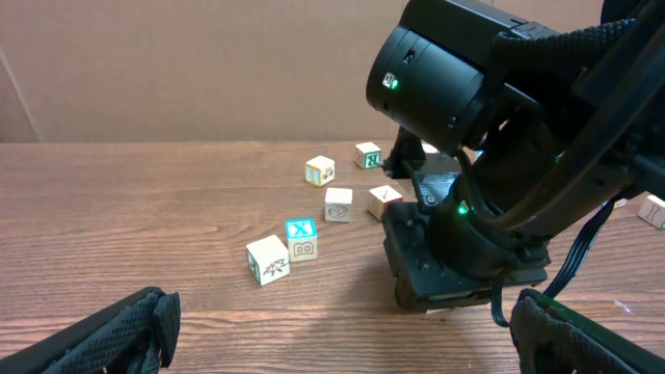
i wonder if the pale cube located at column 338, row 195 is wider than 1.3 cm
1. Yes 2. No
Answer: 1
please estimate depth for the pale cube located at column 338, row 195
1. 71.8 cm 2. 22.4 cm 3. 40.1 cm
Answer: 3
